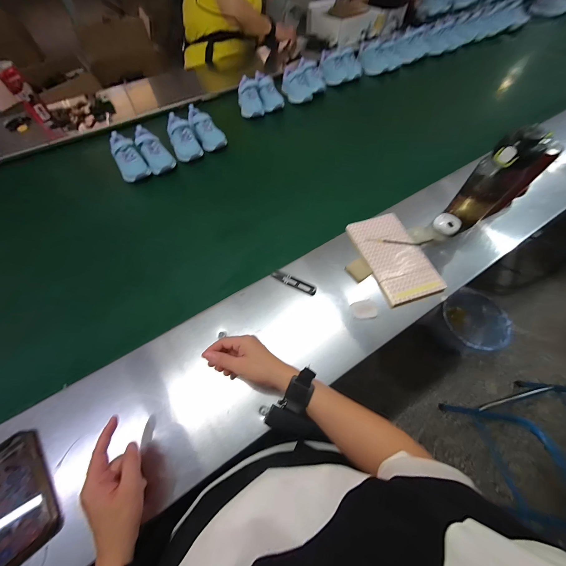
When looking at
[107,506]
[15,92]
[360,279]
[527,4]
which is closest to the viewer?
[107,506]

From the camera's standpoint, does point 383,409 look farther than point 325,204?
Yes

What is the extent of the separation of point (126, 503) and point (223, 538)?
0.131 meters

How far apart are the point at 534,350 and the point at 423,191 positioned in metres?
1.089

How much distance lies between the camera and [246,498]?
11.03 inches

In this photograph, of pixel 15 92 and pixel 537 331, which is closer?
pixel 15 92

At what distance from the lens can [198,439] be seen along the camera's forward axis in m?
1.166

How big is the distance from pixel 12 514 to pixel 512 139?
3.130ft

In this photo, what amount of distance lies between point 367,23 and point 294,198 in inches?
37.50

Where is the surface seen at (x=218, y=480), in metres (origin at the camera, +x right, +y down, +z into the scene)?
(-0.098, 0.300, 0.370)

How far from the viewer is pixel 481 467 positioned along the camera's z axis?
0.928 m

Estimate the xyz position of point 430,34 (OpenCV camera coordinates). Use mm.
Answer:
(636, -1073, 1050)

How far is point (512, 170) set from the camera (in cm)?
46.3

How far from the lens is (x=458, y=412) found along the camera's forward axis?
3.307ft

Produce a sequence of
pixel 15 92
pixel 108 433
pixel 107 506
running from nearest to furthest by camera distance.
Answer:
pixel 107 506 < pixel 108 433 < pixel 15 92

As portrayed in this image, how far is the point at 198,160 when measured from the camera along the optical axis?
75.4cm

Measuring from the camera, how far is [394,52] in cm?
100.0

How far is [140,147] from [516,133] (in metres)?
0.866

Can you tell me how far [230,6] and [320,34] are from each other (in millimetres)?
470

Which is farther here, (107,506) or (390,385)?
(390,385)

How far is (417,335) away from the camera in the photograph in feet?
3.623

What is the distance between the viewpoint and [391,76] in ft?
3.340

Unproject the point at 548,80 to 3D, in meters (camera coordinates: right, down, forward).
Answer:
(1.293, -0.986, 1.182)
